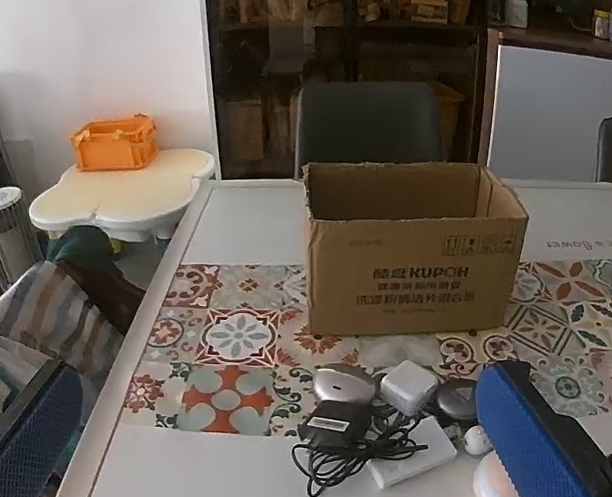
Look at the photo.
Estimate depth: the surface at x=384, y=26. Reply in plain English. Answer: The surface at x=384, y=26 sits 136.6 cm from the camera.
Tell me the distance from the viewpoint to the surface at x=299, y=354. Reply in plain English. Answer: The surface at x=299, y=354 sits 52.2 cm from the camera.
So which is further, the surface at x=211, y=493 or the surface at x=422, y=95? Reply in plain English. Answer: Between the surface at x=422, y=95 and the surface at x=211, y=493, the one that lies farther from the camera is the surface at x=422, y=95.
closest to cam between the surface at x=218, y=201 and the surface at x=575, y=136? Reply in plain English. Answer: In the depth comparison of the surface at x=218, y=201 and the surface at x=575, y=136, the closer one is the surface at x=218, y=201.
Find the distance between the surface at x=428, y=388 and the camera. Reply in plain English. Answer: The camera depth at the surface at x=428, y=388 is 43.4 cm.
how far is it the surface at x=218, y=201 to the surface at x=211, y=493
Reply in plain English. Answer: The real-world distance between the surface at x=218, y=201 and the surface at x=211, y=493 is approximately 57.2 cm.
